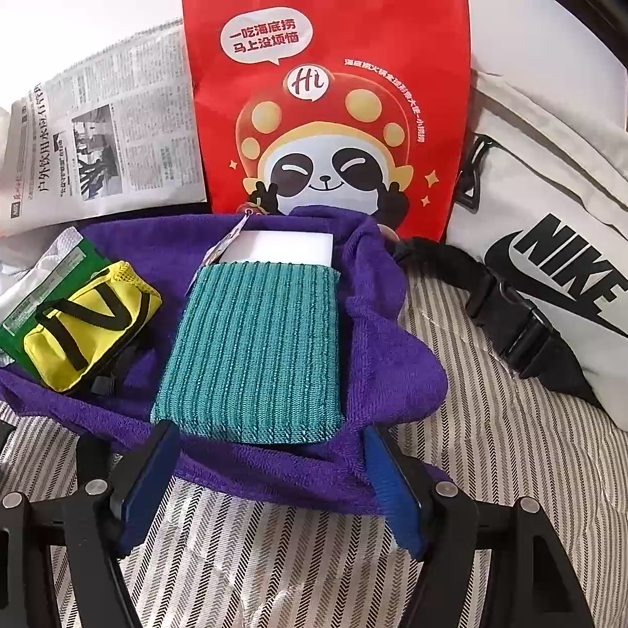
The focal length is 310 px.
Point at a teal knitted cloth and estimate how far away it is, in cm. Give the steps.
Location: (252, 366)
Edges: (173, 348), (338, 356)
Apparent span = √((338 − 173)² + (356 − 348)²) = 165 px
True span ≈ 8.3 cm
Distance from the camera = focal length × true span ÷ apparent span = 310 × 8.3 ÷ 165 = 15.6 cm
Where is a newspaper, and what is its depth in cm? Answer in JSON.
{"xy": [103, 138], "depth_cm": 23.7}
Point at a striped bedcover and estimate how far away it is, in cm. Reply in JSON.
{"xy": [229, 576], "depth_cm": 11.3}
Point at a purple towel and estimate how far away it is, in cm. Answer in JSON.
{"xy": [392, 380], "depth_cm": 13.3}
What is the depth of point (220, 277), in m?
0.184
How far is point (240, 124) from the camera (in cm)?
21.6
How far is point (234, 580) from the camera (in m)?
0.112
